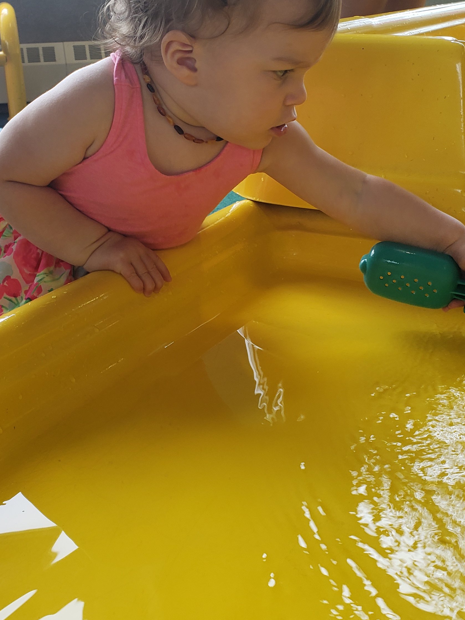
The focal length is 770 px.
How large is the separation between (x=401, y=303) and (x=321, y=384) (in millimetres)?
158

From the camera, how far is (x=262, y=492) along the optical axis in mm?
500

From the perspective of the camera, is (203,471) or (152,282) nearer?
(203,471)

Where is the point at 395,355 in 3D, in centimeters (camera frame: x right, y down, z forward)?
(14, 4, 66)

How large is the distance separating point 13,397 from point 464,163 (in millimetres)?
462

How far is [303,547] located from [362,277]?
396 millimetres

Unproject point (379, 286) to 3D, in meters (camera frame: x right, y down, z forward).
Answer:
(0.13, -0.02, 0.69)

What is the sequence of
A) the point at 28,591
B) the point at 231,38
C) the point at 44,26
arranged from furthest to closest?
the point at 44,26 → the point at 231,38 → the point at 28,591

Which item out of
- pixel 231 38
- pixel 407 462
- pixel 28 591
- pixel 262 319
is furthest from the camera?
pixel 262 319

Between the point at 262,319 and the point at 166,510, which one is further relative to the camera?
the point at 262,319

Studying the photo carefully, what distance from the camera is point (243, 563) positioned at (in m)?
0.44

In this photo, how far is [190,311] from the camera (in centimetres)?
74

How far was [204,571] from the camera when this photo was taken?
436 millimetres

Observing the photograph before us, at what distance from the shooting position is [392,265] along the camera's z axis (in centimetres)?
68

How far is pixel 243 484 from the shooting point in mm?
509

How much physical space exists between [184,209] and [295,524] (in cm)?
38

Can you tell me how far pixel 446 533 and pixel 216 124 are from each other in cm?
39

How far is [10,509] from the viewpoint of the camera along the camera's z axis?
0.50 meters

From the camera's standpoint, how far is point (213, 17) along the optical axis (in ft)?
2.05

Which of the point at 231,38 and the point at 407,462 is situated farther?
the point at 231,38

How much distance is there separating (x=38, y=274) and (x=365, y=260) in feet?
1.14

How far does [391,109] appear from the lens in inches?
30.7

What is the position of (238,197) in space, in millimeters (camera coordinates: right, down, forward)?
(14, -252, 1712)
